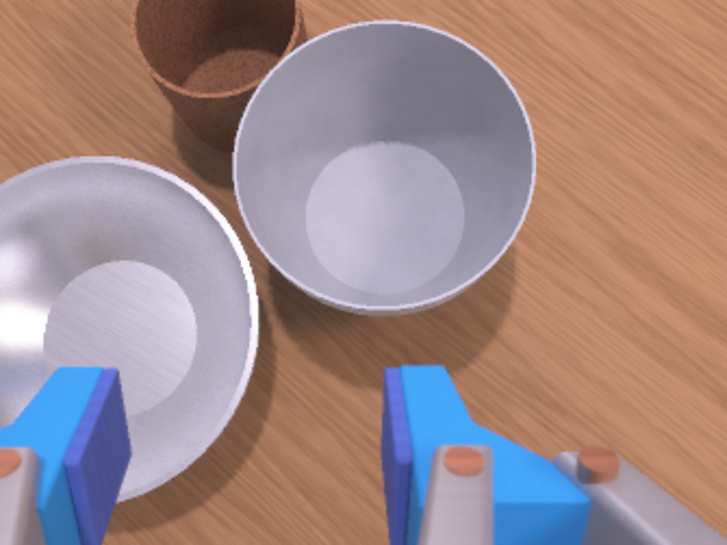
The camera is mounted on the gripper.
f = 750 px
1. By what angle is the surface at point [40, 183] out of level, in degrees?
About 74 deg
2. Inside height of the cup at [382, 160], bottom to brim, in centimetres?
About 6.6 centimeters
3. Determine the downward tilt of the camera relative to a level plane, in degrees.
About 78 deg
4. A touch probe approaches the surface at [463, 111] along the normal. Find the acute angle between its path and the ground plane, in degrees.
About 14 deg
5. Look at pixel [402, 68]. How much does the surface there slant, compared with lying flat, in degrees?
About 80 deg
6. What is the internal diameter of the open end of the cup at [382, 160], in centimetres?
About 9.7 centimeters
